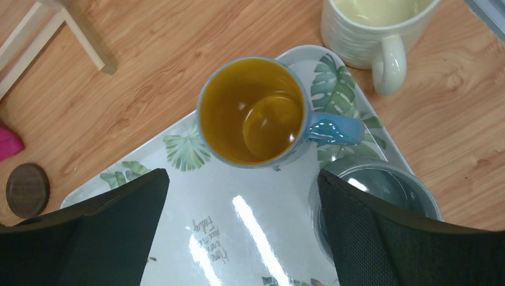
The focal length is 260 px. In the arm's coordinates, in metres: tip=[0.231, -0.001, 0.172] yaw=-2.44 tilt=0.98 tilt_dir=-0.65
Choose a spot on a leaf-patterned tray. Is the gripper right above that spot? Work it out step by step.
Leaf-patterned tray: at (236, 238)
Spot straight below the gripper: (286, 169)
Error right in the picture ~ -0.061 m
Error up in the picture ~ -0.083 m
Picture right, in the arm's axes = (cos(yaw), sin(yaw)) = (cos(-2.44), sin(-2.44)) = (-0.764, -0.645)
Picture up, in the arm's axes = (-sin(yaw), cos(yaw)) = (0.645, -0.764)
Move = error right * picture right + error up * picture up = -0.061 * (-0.764, -0.645) + (-0.083) * (0.645, -0.764) = (-0.007, 0.103) m
Goal = tip + move = (0.231, -0.001) + (-0.007, 0.103) = (0.224, 0.102) m
Length of the move = sqrt((-0.007)**2 + 0.103**2) = 0.103 m
Lined up (within 0.02 m)? 0.103 >= 0.02, so no
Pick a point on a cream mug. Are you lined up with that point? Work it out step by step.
Cream mug: at (370, 44)
Spot straight below the gripper: (286, 169)
Error right in the picture ~ 0.084 m
Error up in the picture ~ 0.109 m
Picture right, in the arm's axes = (cos(yaw), sin(yaw)) = (cos(-2.44), sin(-2.44)) = (-0.764, -0.645)
Picture up, in the arm's axes = (-sin(yaw), cos(yaw)) = (0.645, -0.764)
Move = error right * picture right + error up * picture up = 0.084 * (-0.764, -0.645) + 0.109 * (0.645, -0.764) = (0.006, -0.137) m
Goal = tip + move = (0.231, -0.001) + (0.006, -0.137) = (0.237, -0.138) m
Length of the move = sqrt(0.006**2 + (-0.137)**2) = 0.137 m
Lined up (within 0.02 m)? 0.137 >= 0.02, so no
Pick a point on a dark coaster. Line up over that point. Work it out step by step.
Dark coaster: at (27, 190)
Spot straight below the gripper: (286, 169)
Error right in the picture ~ -0.420 m
Error up in the picture ~ -0.039 m
Picture right, in the arm's axes = (cos(yaw), sin(yaw)) = (cos(-2.44), sin(-2.44)) = (-0.764, -0.645)
Picture up, in the arm's axes = (-sin(yaw), cos(yaw)) = (0.645, -0.764)
Move = error right * picture right + error up * picture up = -0.420 * (-0.764, -0.645) + (-0.039) * (0.645, -0.764) = (0.296, 0.301) m
Goal = tip + move = (0.231, -0.001) + (0.296, 0.301) = (0.527, 0.300) m
Length of the move = sqrt(0.296**2 + 0.301**2) = 0.422 m
Lined up before moving (within 0.02 m)? 0.422 >= 0.02, so no
